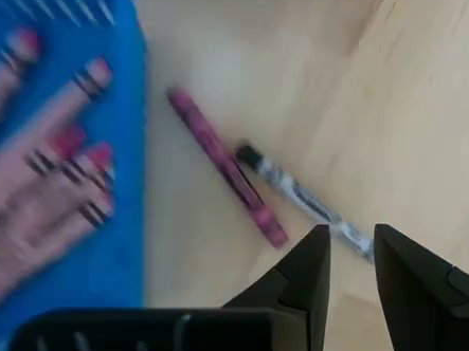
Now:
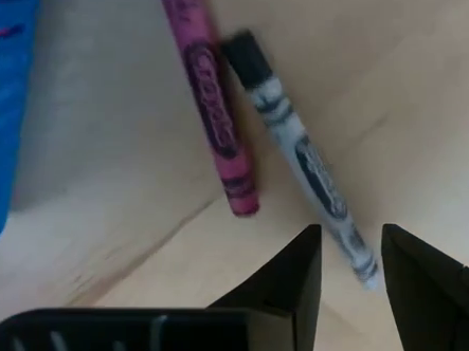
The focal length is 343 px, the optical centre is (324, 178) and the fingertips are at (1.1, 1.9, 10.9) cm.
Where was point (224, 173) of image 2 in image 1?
[258, 221]
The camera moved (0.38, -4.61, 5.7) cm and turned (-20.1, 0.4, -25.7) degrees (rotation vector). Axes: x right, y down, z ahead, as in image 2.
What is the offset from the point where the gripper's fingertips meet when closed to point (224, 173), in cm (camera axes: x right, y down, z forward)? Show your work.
In image 1: (258, 221)
Lens distortion: small
Corrected for the turn = (258, 221) rotated by (20.1, -0.4, 25.7) degrees = (268, 68)
Disparity in y = 68 − 173 = -105 px
Pixels from centre = 68 − 178 = -110 px
Depth = (focal length × move down − pixels from centre × move ahead) ÷ disparity = (343 × (-4.61) − (-110) × 5.7) ÷ (-105) = (-1581.23 − (-627)) ÷ (-105) = -954.23 ÷ (-105) = 9.1 cm
Right of the camera = (x − centre x) × depth ÷ focal length = (224 − 324) × 9.1 ÷ 343 = -2.7 cm
Down from the camera = (y − centre y) × depth ÷ focal length = (173 − 178) × 9.1 ÷ 343 = -0.1 cm
Offset = (right, down, depth) − fingertips = (-2.7, -0.1, 9.1) − (1.1, 1.9, 10.9) = (-3.8, -2.0, -1.8) cm
Would closing now pinch that exact spot? no
